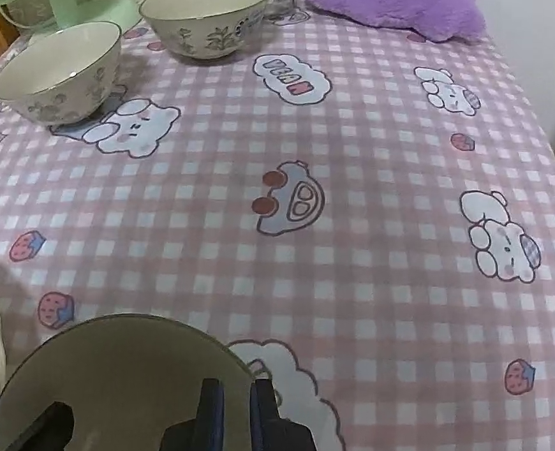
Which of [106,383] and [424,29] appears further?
[424,29]

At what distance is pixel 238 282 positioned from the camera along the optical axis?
232mm

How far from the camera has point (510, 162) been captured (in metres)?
0.301

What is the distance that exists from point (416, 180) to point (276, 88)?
15.1 cm

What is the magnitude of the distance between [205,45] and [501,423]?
37.0 centimetres

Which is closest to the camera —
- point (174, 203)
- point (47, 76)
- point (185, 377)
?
point (185, 377)

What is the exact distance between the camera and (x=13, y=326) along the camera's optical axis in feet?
0.695

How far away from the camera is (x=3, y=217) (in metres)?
0.267

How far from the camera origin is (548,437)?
0.172 metres

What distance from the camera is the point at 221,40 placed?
33.1cm

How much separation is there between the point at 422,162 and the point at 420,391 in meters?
0.175

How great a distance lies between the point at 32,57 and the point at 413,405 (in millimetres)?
429

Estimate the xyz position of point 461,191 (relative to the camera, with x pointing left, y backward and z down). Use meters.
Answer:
(-0.141, -0.278, -0.030)

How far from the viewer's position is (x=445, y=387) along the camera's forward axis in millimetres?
195

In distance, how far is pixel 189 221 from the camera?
26.0cm

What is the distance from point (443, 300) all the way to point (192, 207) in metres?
0.175

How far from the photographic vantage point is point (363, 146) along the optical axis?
0.302m

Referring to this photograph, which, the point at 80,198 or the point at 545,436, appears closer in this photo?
the point at 545,436

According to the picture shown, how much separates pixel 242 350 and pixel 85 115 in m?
0.248

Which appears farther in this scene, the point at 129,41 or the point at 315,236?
the point at 129,41

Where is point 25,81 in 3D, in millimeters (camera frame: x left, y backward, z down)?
(232, -304, -150)

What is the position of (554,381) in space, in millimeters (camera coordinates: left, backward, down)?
(-183, -193, 89)

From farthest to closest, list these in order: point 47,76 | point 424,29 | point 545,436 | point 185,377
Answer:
point 424,29, point 47,76, point 545,436, point 185,377
